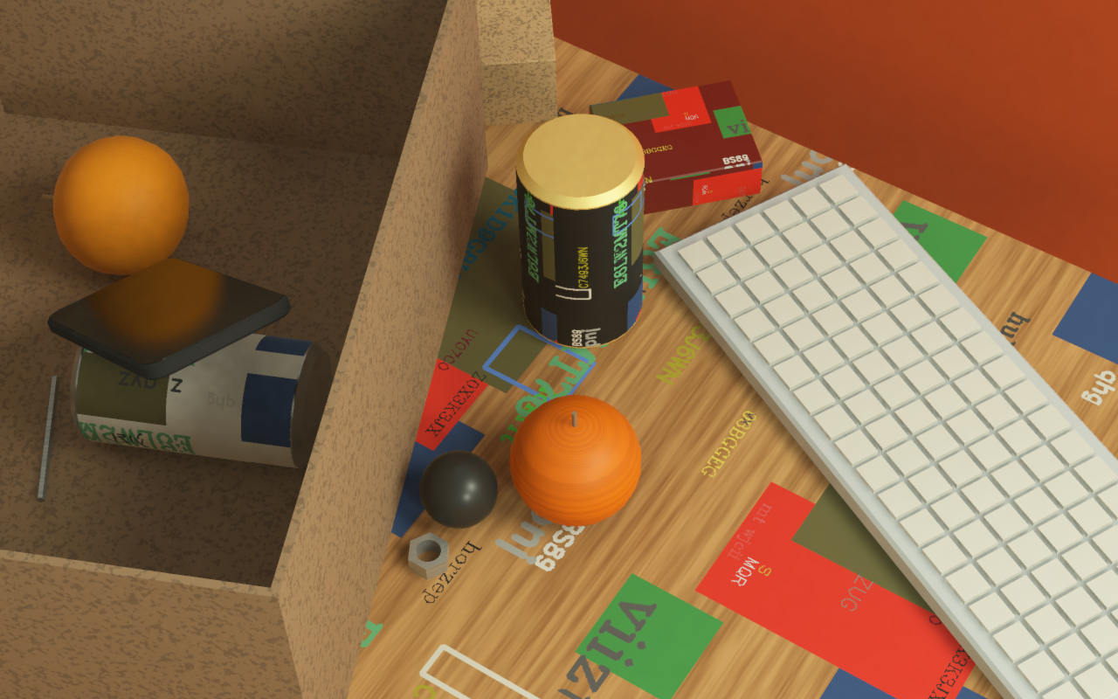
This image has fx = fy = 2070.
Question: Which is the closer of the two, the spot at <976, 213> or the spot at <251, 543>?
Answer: the spot at <251, 543>

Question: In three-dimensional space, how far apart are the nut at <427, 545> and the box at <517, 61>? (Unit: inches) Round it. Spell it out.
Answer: twelve inches

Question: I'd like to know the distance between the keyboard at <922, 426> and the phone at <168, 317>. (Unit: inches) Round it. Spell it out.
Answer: fifteen inches

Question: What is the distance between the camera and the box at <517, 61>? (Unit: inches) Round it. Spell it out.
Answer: forty-seven inches

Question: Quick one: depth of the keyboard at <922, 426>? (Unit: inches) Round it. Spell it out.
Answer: forty-two inches

